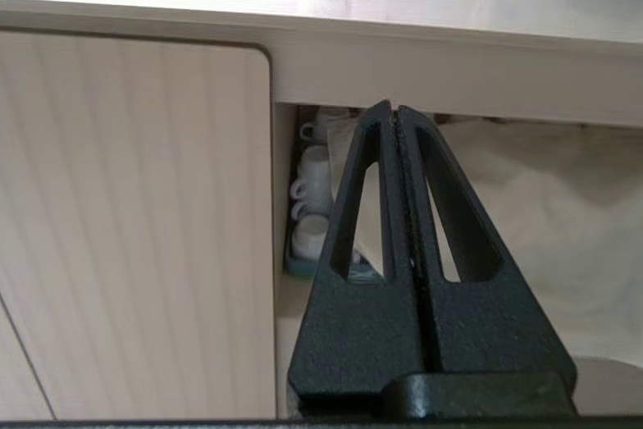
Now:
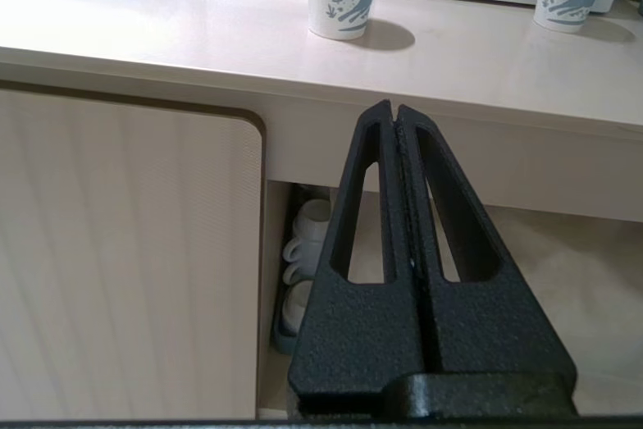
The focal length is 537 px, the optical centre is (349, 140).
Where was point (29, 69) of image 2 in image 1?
[92, 19]
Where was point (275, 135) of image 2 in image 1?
[280, 63]
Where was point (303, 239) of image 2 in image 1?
[307, 178]
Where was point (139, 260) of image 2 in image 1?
[176, 177]
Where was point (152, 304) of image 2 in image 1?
[186, 217]
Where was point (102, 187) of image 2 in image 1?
[147, 113]
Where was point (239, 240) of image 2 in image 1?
[255, 154]
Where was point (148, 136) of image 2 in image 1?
[182, 67]
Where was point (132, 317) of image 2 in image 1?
[170, 230]
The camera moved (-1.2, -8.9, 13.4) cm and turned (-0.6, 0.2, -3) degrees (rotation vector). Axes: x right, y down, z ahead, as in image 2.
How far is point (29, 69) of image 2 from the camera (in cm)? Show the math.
Same point in image 1: (92, 19)
Lens distortion: small
With the camera's turn undone = (92, 19) rotated by (0.6, -0.2, 3) degrees = (96, -1)
Disparity in y = -1 − 69 = -70 px
Pixels from centre = -1 − 140 = -141 px
Depth = (focal length × move down − pixels from centre × move ahead) ÷ disparity = (537 × (-8.9) − (-141) × 13.4) ÷ (-70) = (-4779.3 − (-1889.4)) ÷ (-70) = -2889.9 ÷ (-70) = 41.3 cm
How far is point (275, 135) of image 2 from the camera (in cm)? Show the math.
Same point in image 1: (280, 63)
Lens distortion: small
With the camera's turn undone = (280, 63) rotated by (0.6, -0.2, 3) degrees = (282, 54)
Disparity in y = 54 − 135 = -81 px
Pixels from centre = 54 − 140 = -86 px
Depth = (focal length × move down − pixels from centre × move ahead) ÷ disparity = (537 × (-8.9) − (-86) × 13.4) ÷ (-81) = (-4779.3 − (-1152.4)) ÷ (-81) = -3626.9 ÷ (-81) = 44.8 cm
